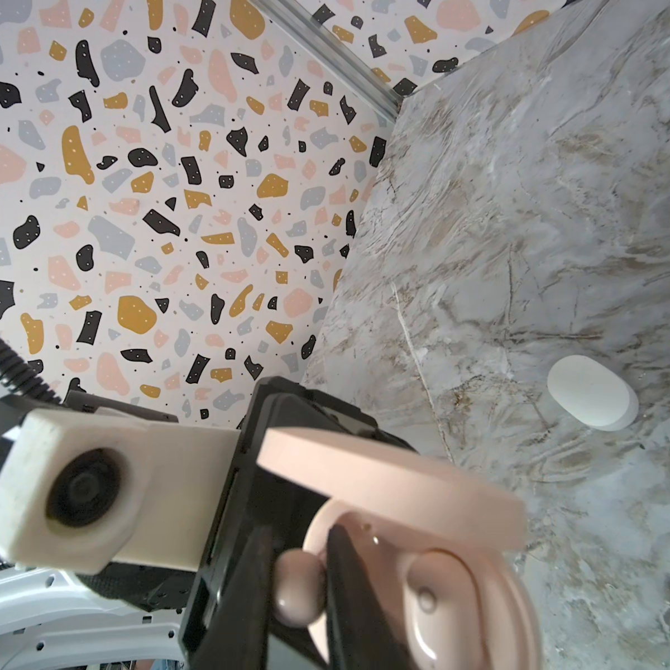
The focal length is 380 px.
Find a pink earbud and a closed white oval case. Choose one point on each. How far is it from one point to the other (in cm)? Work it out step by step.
Pink earbud: pixel (294, 592), depth ≈ 8.1 cm
Closed white oval case: pixel (591, 401), depth ≈ 28.0 cm
Difference across the image ≈ 21.9 cm
Depth difference = 28.0 - 8.1 = 19.9 cm
Straight-line distance = √(difference across the image² + depth difference²) = √(21.9² + 19.9²) = 29.6 cm
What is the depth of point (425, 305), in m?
0.491
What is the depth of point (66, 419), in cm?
9.3
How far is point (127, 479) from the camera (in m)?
0.104
